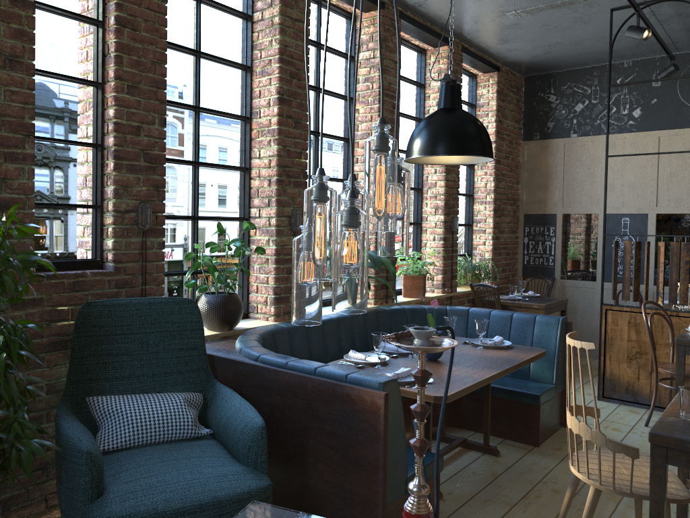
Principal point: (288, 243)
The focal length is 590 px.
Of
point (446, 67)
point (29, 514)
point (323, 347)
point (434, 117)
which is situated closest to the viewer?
point (29, 514)

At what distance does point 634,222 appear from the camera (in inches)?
254

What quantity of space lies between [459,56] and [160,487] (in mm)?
5078

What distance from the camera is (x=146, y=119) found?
3092mm

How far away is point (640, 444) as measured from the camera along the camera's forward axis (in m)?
4.05

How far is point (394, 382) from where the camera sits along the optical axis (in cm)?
249

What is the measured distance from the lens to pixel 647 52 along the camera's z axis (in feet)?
20.3

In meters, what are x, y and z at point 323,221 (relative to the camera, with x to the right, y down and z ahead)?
(0.08, -0.05, 1.38)

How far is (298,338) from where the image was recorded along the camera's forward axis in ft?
12.5

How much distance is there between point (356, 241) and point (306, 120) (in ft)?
9.65

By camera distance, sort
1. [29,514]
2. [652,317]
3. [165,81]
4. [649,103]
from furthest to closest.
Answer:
[649,103] → [652,317] → [165,81] → [29,514]

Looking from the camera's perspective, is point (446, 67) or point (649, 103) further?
point (649, 103)

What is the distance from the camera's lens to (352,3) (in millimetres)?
4661

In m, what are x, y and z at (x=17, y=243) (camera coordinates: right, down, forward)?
(-1.19, 0.00, 2.60)

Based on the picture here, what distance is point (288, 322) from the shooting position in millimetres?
3888

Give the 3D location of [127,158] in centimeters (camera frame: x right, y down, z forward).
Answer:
(-82, -43, 301)

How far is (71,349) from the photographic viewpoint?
8.89 ft

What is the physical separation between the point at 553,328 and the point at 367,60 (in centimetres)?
253

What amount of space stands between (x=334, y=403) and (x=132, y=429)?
0.87 meters

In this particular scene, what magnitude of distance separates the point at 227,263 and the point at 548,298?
415cm

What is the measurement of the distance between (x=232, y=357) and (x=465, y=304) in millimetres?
3825
